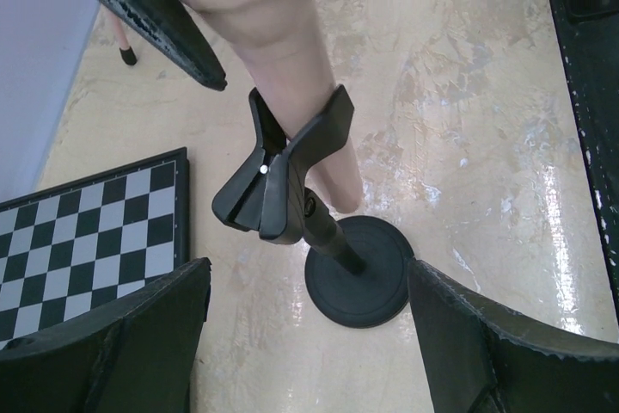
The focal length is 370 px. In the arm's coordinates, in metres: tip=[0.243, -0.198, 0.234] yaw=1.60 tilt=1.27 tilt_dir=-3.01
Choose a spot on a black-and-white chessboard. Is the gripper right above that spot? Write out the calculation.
Black-and-white chessboard: pixel (82, 240)
Spot straight below the gripper: (390, 326)
Offset right in the image: about -0.365 m
Offset up in the image: about 0.109 m
Image right, in the arm's axes = (cos(yaw), sin(yaw)) = (cos(1.60), sin(1.60)) = (-0.029, 1.000)
Image up, in the arm's axes = (-sin(yaw), cos(yaw)) = (-1.000, -0.029)
Move = offset right * image right + offset up * image up = -0.365 * (-0.029, 1.000) + 0.109 * (-1.000, -0.029) = (-0.098, -0.368) m
Goal = tip + move = (0.243, -0.198) + (-0.098, -0.368) = (0.145, -0.566) m
Length of the move = sqrt((-0.098)^2 + (-0.368)^2) = 0.381 m
Lined up (within 0.02 m)? 0.381 >= 0.02, so no
